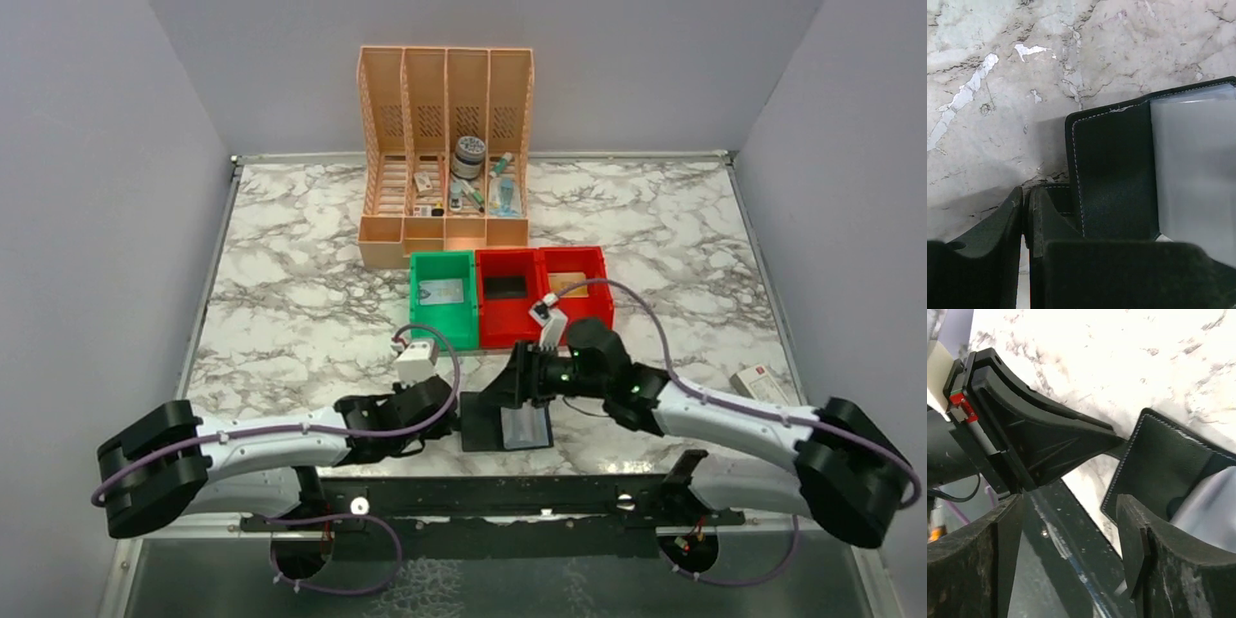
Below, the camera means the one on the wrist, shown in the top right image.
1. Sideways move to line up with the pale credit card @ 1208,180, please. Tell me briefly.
0.099 meters to the right, roughly.
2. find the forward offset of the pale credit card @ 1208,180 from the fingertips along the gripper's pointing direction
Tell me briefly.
Close to 0.006 meters.
